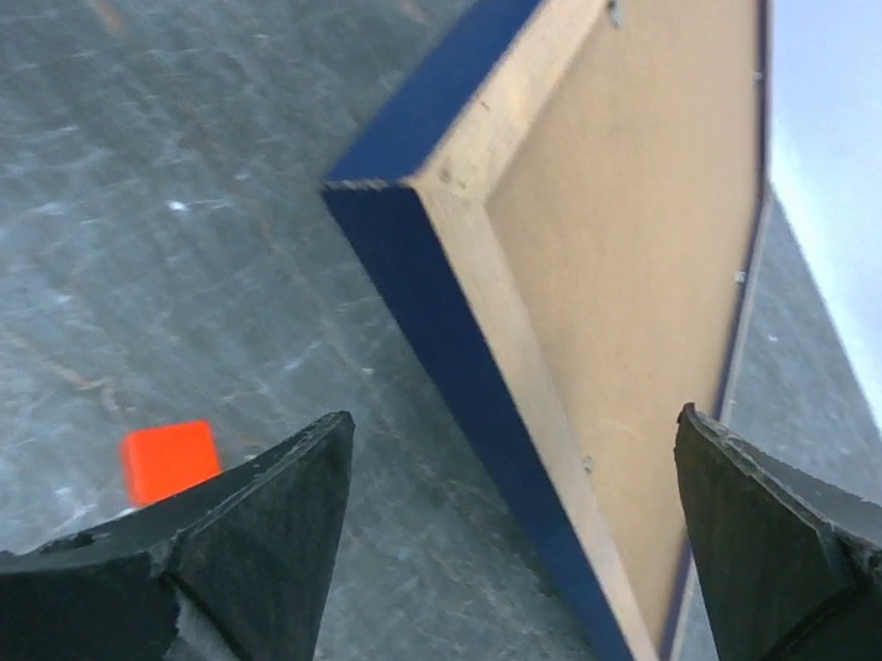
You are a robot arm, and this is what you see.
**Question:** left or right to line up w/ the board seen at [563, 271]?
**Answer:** right

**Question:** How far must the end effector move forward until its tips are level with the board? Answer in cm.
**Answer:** 5.0 cm

